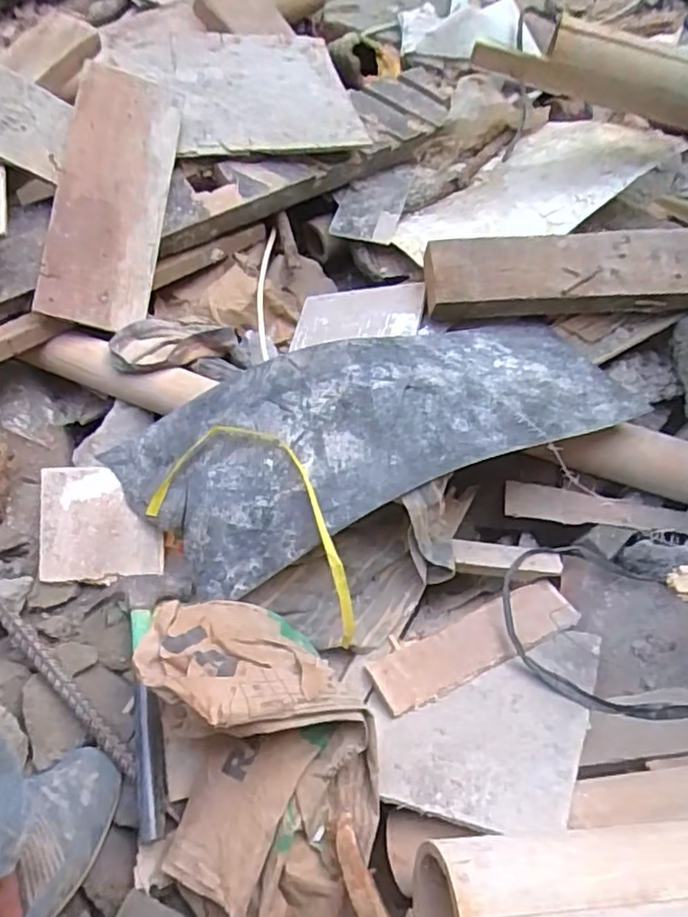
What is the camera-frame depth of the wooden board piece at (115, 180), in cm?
76.8
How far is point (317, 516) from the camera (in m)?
0.60
